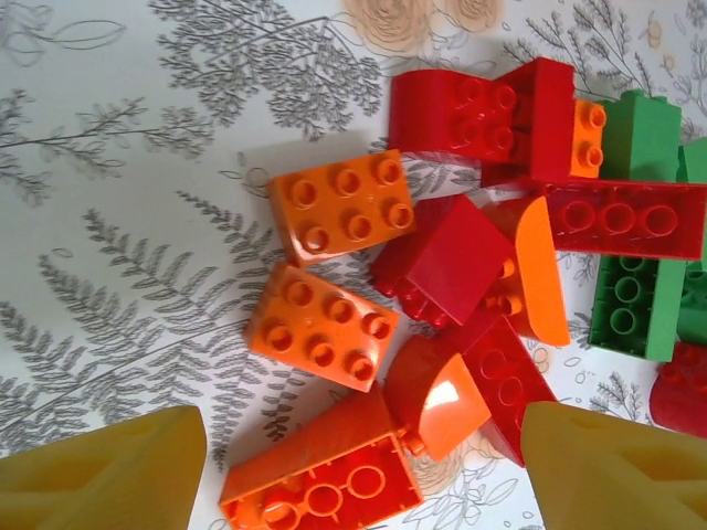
In a depth visualization where nearer surfaces are drawn brighter, which would appear brighter, the red lego at (678, 394) or the studded orange brick at (339, 209)?
[A] the studded orange brick
[B] the red lego
A
If this photo were flipped horizontally, left to right, would the red lego at (678, 394) be on the left or right side of the studded orange brick at (339, 209)?
[A] right
[B] left
B
If the camera's view of one object were obstructed by the other after lining them up, which would be getting obstructed, the studded orange brick at (339, 209) or the red lego at (678, 394)?
[A] the studded orange brick
[B] the red lego
B
Which edge should a side-to-side scan start from, right or left, if the red lego at (678, 394) is meant to come after the red block at (440, 267)?
[A] right
[B] left
B
